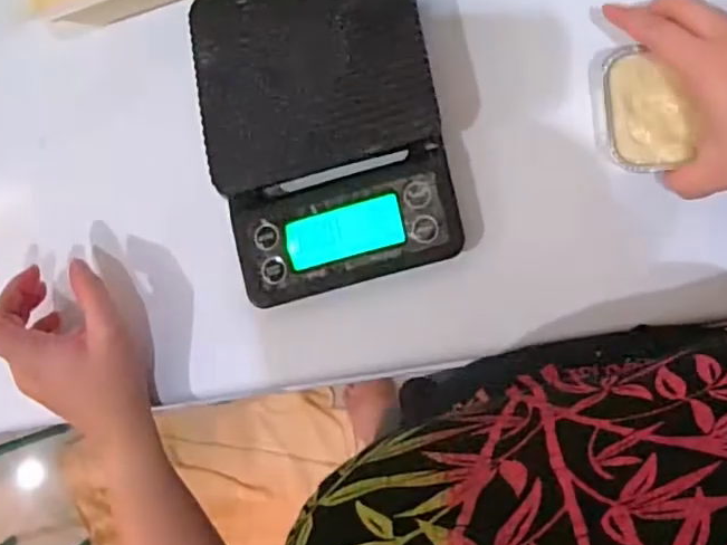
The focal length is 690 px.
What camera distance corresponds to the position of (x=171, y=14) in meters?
0.39

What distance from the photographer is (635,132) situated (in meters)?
0.35

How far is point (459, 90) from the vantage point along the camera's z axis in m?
0.39

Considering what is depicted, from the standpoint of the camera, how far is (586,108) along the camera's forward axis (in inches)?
14.82

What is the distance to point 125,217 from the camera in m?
0.43

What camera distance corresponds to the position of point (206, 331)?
41.3cm

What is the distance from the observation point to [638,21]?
0.34 metres

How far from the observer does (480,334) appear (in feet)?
1.25

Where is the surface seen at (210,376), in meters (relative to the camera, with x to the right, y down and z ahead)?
(-0.095, 0.060, 0.412)

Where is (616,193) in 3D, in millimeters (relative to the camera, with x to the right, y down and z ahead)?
(142, -47, 373)

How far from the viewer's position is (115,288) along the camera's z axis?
43.1cm
